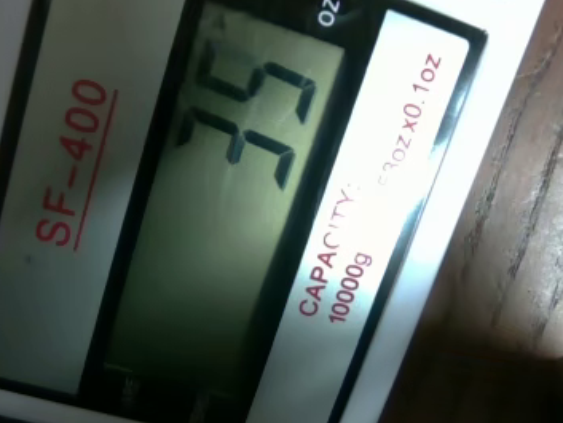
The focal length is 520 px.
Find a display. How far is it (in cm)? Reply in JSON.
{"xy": [263, 69], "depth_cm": 7.0}
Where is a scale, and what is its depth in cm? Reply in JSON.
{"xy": [145, 138], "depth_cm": 7.0}
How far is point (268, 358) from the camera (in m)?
0.079
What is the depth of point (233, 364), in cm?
7.8
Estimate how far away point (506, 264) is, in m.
0.091
